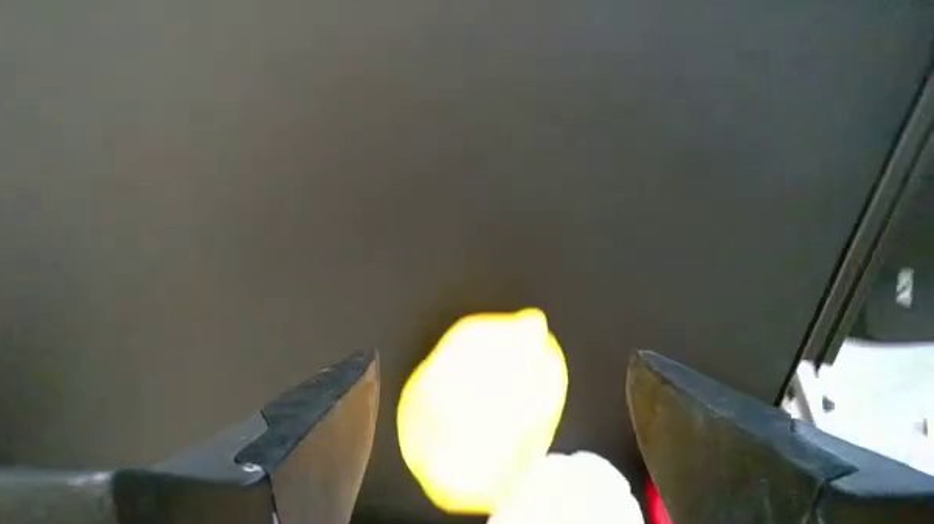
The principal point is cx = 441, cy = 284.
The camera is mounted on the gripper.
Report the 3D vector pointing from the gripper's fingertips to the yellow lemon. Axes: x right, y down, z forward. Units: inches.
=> [0.1, 0.8, 2.1]
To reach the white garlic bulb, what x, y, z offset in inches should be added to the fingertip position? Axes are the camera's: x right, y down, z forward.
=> [1.3, 2.3, 2.7]
